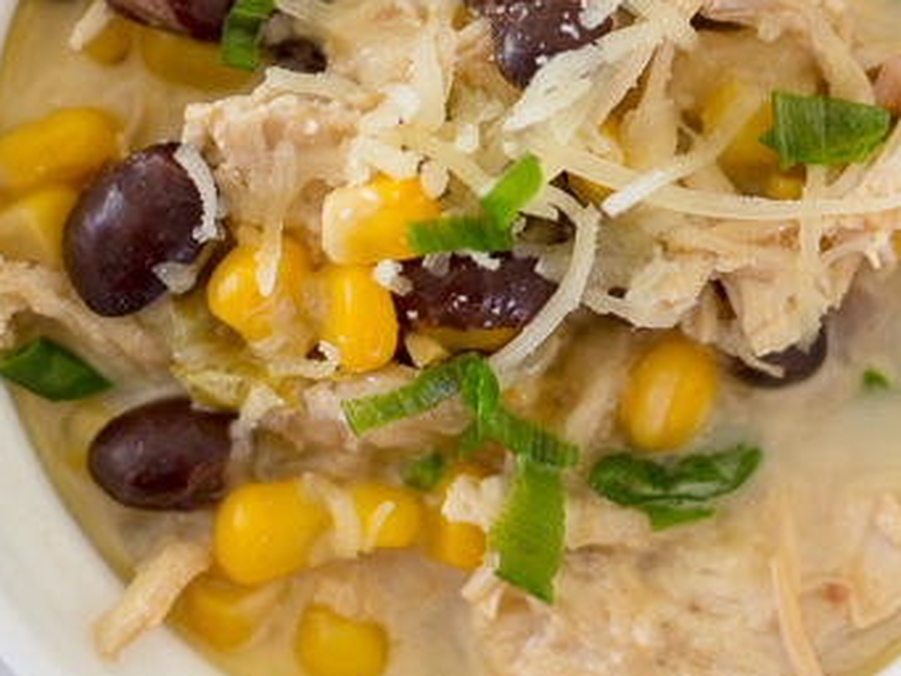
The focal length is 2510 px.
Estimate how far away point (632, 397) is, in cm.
20.5
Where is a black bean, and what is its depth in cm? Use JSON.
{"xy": [133, 231], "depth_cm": 19.7}
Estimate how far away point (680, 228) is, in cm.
19.9
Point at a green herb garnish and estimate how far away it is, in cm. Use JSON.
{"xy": [474, 397], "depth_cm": 19.6}
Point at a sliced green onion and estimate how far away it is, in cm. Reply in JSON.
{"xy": [672, 484], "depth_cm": 20.9}
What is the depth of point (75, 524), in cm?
20.8
